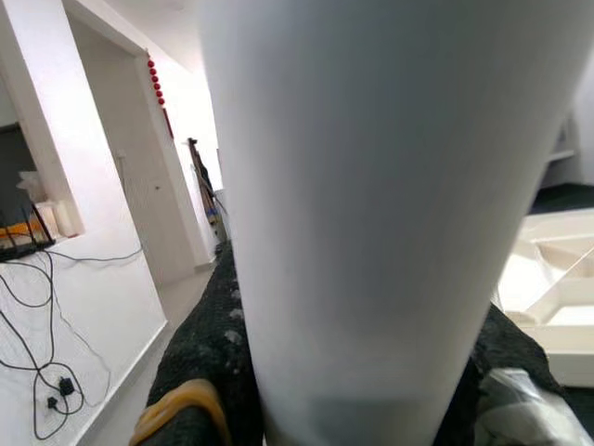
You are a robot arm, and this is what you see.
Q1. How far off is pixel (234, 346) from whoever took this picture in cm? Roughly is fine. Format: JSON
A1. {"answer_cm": 6}

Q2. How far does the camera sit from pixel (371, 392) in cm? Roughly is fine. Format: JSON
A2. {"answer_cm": 6}

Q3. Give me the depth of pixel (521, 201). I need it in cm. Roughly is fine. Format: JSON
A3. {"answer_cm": 5}

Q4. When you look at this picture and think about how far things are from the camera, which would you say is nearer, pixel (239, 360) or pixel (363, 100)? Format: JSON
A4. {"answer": "pixel (363, 100)"}

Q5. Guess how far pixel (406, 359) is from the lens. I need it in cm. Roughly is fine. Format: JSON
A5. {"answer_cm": 6}

